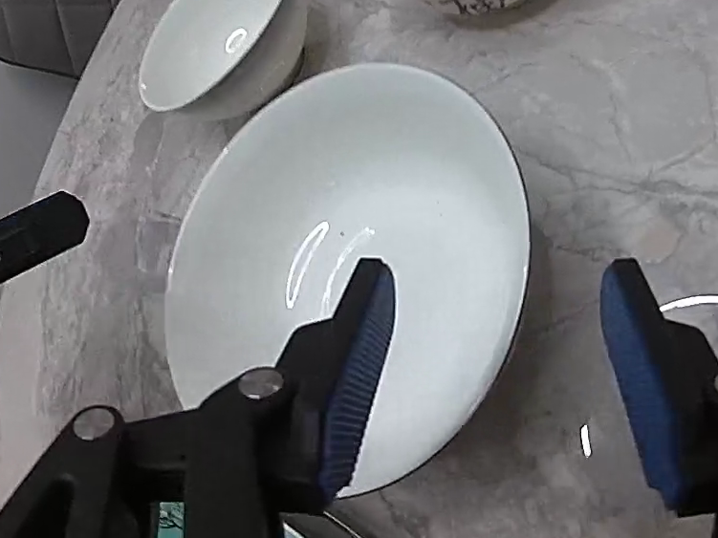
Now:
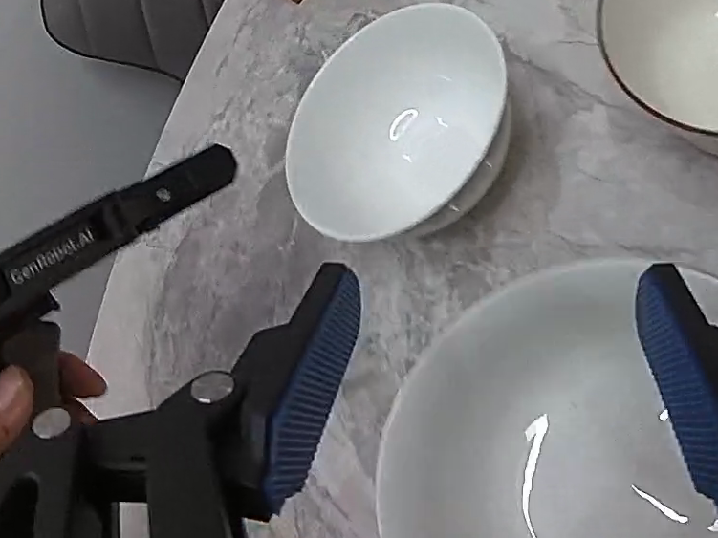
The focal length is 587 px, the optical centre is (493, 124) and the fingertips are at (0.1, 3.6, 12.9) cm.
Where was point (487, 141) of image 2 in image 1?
[268, 19]
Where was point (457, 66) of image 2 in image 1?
out of view
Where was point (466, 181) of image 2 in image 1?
[251, 49]
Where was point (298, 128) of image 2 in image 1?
[152, 46]
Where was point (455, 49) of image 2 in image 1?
out of view
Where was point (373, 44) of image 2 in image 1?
out of view
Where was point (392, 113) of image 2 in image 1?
[226, 30]
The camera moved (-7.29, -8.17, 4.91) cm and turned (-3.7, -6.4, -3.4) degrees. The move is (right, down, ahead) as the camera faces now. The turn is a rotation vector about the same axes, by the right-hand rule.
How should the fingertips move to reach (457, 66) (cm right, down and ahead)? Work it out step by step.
Same point in image 1: out of view, so can't triangulate
Depth by eye ≈ 28.9 cm
Right of the camera = (x - centre x) · depth / focal length = (457 - 493) · 28.9 / 587 = -1.8 cm
Down from the camera = (y - centre y) · depth / focal length = (66 - 124) · 28.9 / 587 = -2.9 cm
Offset = (right, down, depth) - fingertips = (-1.8, -2.9, 28.9) - (0.1, 3.6, 12.9) = (-1.9, -6.5, 16.0) cm
Is that point where the fingertips would close? no
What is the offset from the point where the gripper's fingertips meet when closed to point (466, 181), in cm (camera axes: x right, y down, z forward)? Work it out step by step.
Same point in image 1: (251, 49)
Lens distortion: large, but it mostly cancels out here
Without the rotation = (251, 49) rotated by (3.7, 6.4, 3.4) degrees = (328, 2)
Parallax in y = 2 - 181 = -179 px
Pixels from centre = 2 - 124 = -122 px
Depth = (focal length · move down - pixels from centre · move ahead) / parallax = (587 · (-8.17) - (-122) · 4.91) / (-179) = (-4795.79 - (-599.02)) / (-179) = -4196.77 / (-179) = 23.4 cm
Right of the camera = (x - centre x) · depth / focal length = (466 - 493) · 23.4 / 587 = -1.1 cm
Down from the camera = (y - centre y) · depth / focal length = (181 - 124) · 23.4 / 587 = 2.3 cm
Offset = (right, down, depth) - fingertips = (-1.1, 2.3, 23.4) - (0.1, 3.6, 12.9) = (-1.2, -1.3, 10.5) cm
Is that point where the fingertips would close? no
